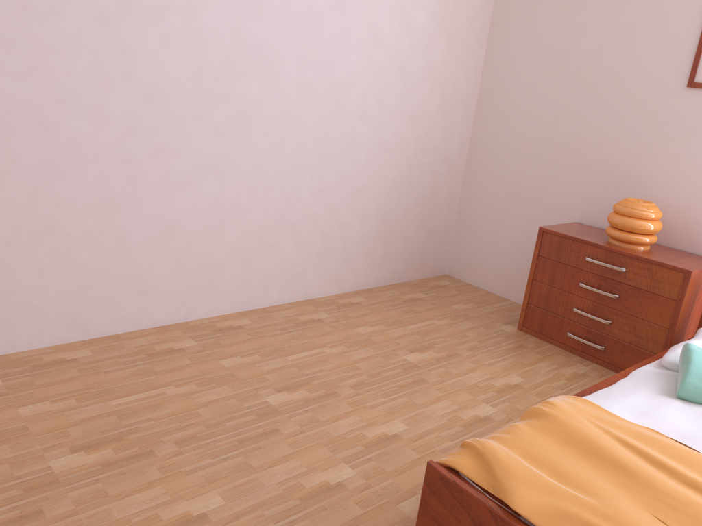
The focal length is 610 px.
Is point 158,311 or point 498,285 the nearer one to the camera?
point 158,311

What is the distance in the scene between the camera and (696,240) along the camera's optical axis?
10.3ft

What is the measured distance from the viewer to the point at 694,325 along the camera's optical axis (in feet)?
10.0

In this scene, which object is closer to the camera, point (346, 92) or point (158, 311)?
point (158, 311)

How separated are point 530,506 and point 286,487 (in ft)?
2.64

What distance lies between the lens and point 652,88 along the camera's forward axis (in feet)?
10.6

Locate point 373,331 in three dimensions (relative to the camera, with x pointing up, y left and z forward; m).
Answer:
(-0.37, -0.12, 3.25)

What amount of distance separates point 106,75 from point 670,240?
2.88m

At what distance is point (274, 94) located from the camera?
9.95ft

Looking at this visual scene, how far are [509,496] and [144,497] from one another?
1071 mm

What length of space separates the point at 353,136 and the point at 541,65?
4.16 feet

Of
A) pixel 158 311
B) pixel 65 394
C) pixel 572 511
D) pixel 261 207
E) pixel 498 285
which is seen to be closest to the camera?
pixel 572 511

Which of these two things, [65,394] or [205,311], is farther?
[205,311]

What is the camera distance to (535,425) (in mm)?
1876

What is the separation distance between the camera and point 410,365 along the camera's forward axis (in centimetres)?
292

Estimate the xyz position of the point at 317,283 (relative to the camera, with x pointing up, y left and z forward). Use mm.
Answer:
(-120, 201, 3605)

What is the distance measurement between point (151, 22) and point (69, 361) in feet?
4.80

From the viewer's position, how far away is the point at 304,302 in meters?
3.54

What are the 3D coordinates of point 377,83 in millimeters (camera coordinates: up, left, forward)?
(1018, -150, 3454)

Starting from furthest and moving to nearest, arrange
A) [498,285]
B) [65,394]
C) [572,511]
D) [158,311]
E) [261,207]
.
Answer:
[498,285]
[261,207]
[158,311]
[65,394]
[572,511]

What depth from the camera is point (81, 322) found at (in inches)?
107

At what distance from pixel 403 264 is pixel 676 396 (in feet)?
6.88

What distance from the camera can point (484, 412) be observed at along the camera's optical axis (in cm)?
257
